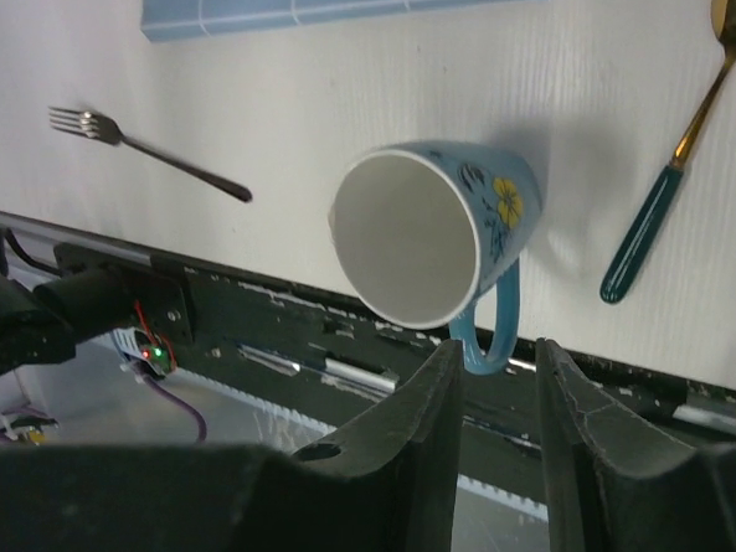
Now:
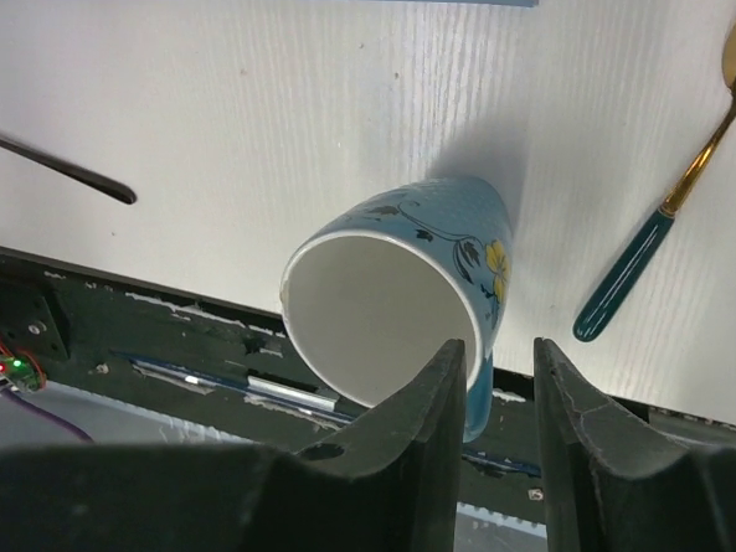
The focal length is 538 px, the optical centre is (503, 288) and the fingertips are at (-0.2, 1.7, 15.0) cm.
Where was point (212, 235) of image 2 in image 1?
[304, 225]
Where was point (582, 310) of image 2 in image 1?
[607, 272]
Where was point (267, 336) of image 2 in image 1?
[342, 318]
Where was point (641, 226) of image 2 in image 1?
[654, 181]
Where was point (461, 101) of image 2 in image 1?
[495, 86]
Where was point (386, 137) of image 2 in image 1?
[437, 124]
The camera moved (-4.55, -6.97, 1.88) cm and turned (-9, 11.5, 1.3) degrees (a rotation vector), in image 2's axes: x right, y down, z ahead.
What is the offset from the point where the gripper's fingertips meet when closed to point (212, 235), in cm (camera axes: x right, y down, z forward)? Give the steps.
In image 1: (304, 225)
Lens distortion: small
With the camera's turn undone = (304, 225) rotated by (9, -11.5, -1.3) degrees = (157, 132)
Disparity in y = 132 − 235 = -103 px
Pixels from centre = 132 − 288 = -156 px
Depth = (focal length × move down − pixels from centre × move ahead) / disparity = (538 × (-6.97) − (-156) × 1.88) / (-103) = (-3749.86 − (-293.28)) / (-103) = -3456.58 / (-103) = 33.6 cm
Right of the camera ≈ -18.3 cm
Down from the camera ≈ -3.4 cm
From the fingertips = (right, down, depth) − fingertips = (-18.3, -3.4, 33.6) − (-0.2, 1.7, 15.0) = (-18.1, -5.1, 18.6) cm
Between the fingers? no
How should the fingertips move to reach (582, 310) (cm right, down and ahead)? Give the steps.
In image 1: (607, 272)
Lens distortion: small
With the camera's turn undone = (607, 272) rotated by (9, -11.5, -1.3) degrees = (497, 186)
Disparity in y = 186 − 310 = -124 px
Pixels from centre = 186 − 288 = -102 px
Depth = (focal length × move down − pixels from centre × move ahead) / disparity = (538 × (-6.97) − (-102) × 1.88) / (-124) = (-3749.86 − (-191.76)) / (-124) = -3558.1 / (-124) = 28.7 cm
Right of the camera = (x − centre x) × depth / focal length = (582 − 503) × 28.7 / 538 = 4.2 cm
Down from the camera = (y − centre y) × depth / focal length = (310 − 288) × 28.7 / 538 = 1.2 cm
From the fingertips = (right, down, depth) − fingertips = (4.2, 1.2, 28.7) − (-0.2, 1.7, 15.0) = (4.4, -0.5, 13.7) cm
Between the fingers? no
